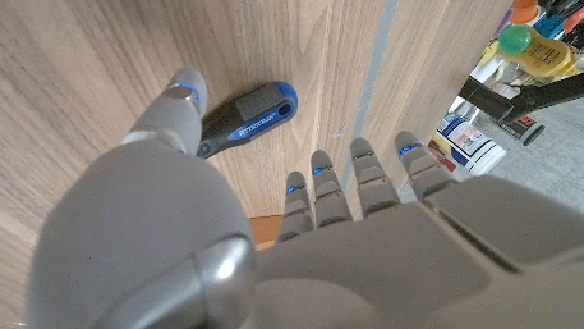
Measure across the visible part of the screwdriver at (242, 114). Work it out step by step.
Physical size ~ 3.4 cm
Opposite edges: (234, 99), (255, 138)
Size in the image = sqrt((255 - 234)**2 + (138 - 99)**2) = 44 px
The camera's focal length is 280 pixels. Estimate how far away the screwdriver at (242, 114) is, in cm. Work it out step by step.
Depth = focal length * physical size / size in the image = 280 * 3.4 / 44 = 21.6 cm
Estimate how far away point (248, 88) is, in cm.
23.9
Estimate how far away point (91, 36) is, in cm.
15.4
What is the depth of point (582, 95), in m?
0.616
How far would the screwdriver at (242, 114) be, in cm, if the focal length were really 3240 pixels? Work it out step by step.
Depth = focal length * physical size / size in the image = 3240 * 3.4 / 44 = 250.4 cm
